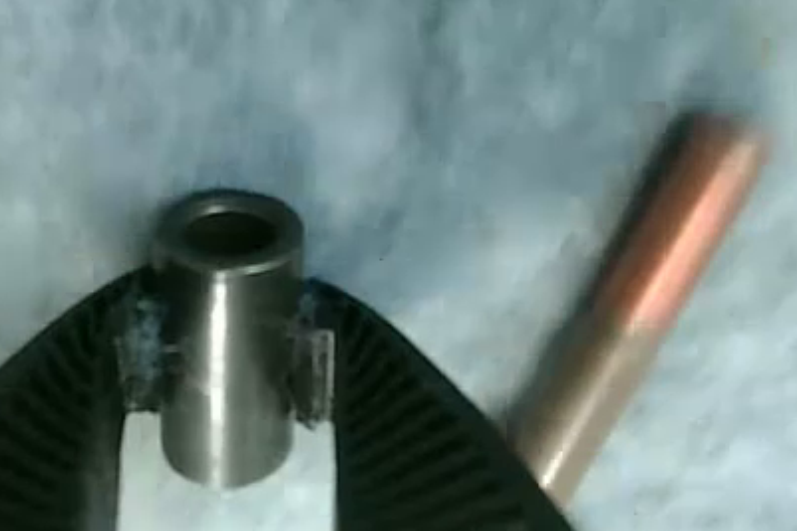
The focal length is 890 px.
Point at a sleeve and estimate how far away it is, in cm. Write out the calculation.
Location: (229, 353)
Edges: (224, 189), (224, 488)
Size in pixels = 488 - 189 = 299 px
Physical size ~ 4.1 cm
Distance from the camera = focal length * physical size / size in pixels = 890 * 4.1 / 299 = 12.2 cm
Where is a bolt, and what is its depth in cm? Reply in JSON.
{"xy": [635, 297], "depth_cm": 12.8}
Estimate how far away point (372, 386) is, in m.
0.10
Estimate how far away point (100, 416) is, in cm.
9.8
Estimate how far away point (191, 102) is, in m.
0.12
